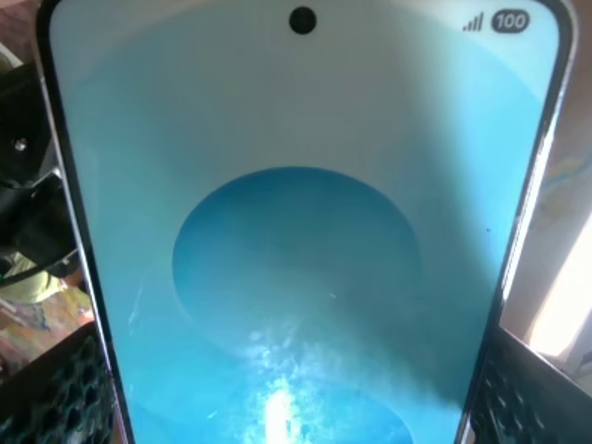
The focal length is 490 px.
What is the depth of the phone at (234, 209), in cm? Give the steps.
True size ≈ 7.1 cm
Edges: (71, 209), (530, 209)
Apparent size = 530 - 71 = 459 px
Depth = focal length · true size / apparent size = 490 · 7.1 / 459 = 7.6 cm
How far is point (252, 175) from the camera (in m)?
0.073
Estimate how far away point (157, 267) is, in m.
0.080
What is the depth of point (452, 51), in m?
0.066
